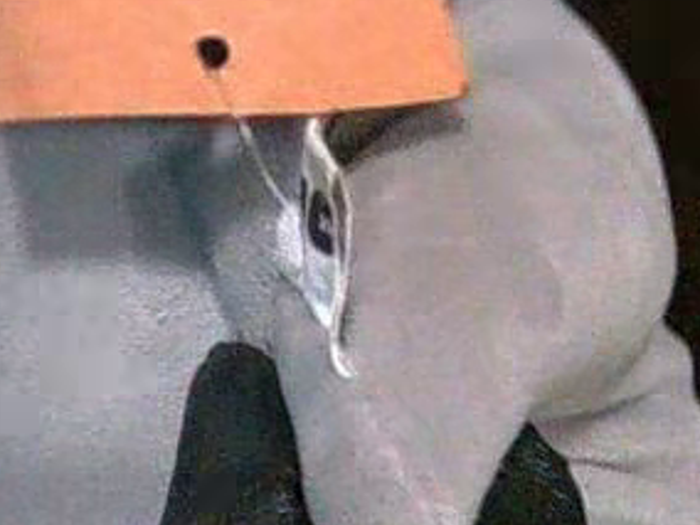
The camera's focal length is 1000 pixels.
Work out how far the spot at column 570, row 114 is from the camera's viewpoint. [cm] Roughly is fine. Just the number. 10
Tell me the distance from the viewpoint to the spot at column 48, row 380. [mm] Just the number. 103
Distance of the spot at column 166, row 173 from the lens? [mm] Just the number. 101
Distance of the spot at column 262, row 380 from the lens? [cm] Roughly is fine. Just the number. 8
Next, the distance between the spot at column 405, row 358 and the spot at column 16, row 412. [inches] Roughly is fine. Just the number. 2
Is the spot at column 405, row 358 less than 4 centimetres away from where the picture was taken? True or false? False.
